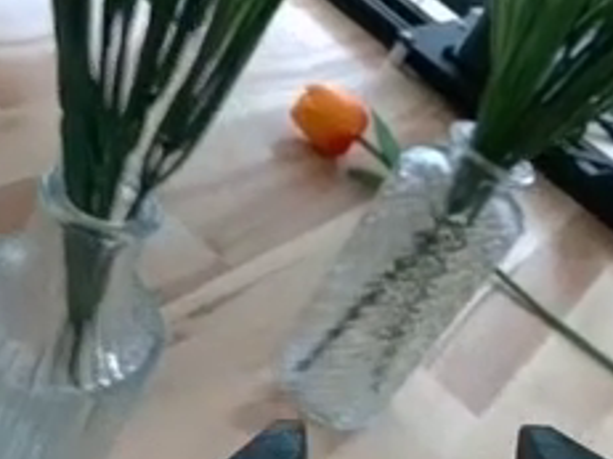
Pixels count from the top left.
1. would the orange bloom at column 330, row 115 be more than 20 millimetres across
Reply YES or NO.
YES
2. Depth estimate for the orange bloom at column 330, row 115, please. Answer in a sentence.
The orange bloom at column 330, row 115 appears at a camera distance of 51.4 centimetres.
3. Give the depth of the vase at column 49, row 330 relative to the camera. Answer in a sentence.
The distance between the lens and the vase at column 49, row 330 is 21.0 centimetres.
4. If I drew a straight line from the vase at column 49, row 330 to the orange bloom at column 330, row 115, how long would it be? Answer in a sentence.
Between the vase at column 49, row 330 and the orange bloom at column 330, row 115, the distance is 33.5 centimetres.
